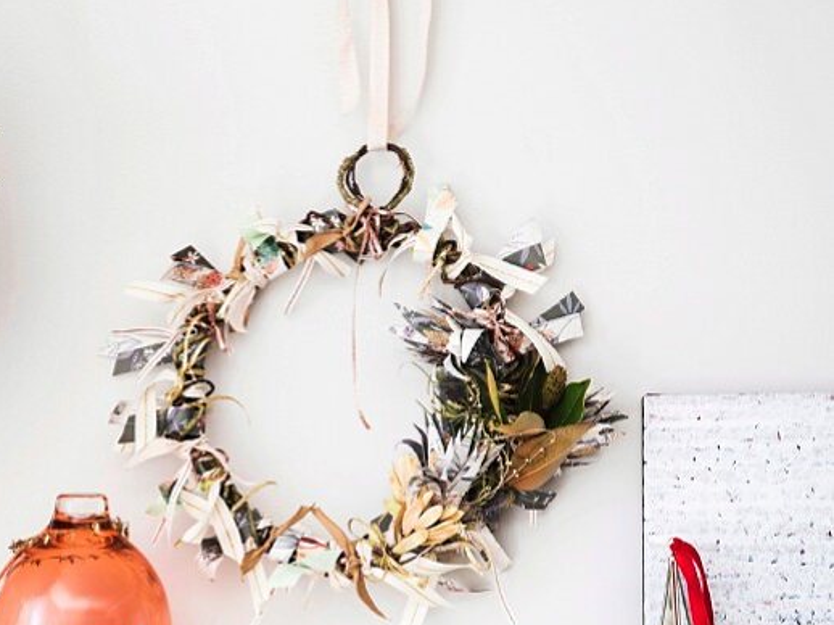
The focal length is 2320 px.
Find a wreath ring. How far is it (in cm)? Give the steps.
Position in the image: (453, 437)
Edges: (113, 416), (601, 392)
Apparent span = √((601 - 113)² + (416 - 392)²) = 489 px
Real span ≈ 39.4 cm
Distance = focal length × real span / apparent span = 2320 × 39.4 / 489 = 186.9 cm
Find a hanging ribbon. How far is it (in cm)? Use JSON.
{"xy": [383, 21], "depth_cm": 189.9}
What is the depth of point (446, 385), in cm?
186.7
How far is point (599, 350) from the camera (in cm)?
191.4
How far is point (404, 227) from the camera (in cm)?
189.3
